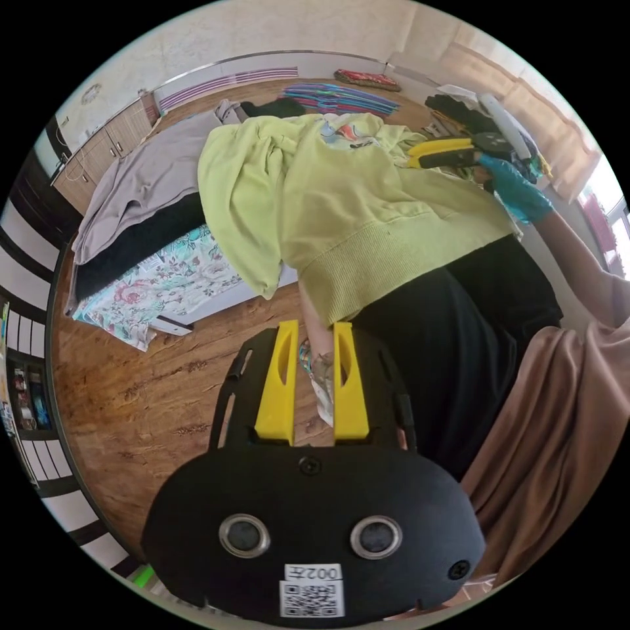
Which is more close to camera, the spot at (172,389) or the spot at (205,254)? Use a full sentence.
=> Looking at the spot at (172,389) and the spot at (205,254), the camera sits closer to the spot at (205,254).
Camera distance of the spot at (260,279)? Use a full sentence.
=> The depth at the spot at (260,279) is 42.4 cm.
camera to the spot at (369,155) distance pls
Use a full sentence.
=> Along the camera's viewing axis, the spot at (369,155) is 24.5 cm out.
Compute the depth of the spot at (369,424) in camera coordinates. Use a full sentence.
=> The spot at (369,424) sits 6.2 cm from the camera.
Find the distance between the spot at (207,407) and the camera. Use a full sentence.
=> The spot at (207,407) is at a depth of 64.6 cm.
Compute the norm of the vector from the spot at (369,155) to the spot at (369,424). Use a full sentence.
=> Going straight from the spot at (369,155) to the spot at (369,424) covers 38.6 cm.
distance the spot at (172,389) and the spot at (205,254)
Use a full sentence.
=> The vector from the spot at (172,389) to the spot at (205,254) has a length of 70.3 cm.
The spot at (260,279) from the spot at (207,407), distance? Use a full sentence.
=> The real-world distance between the spot at (260,279) and the spot at (207,407) is approximately 60.9 cm.
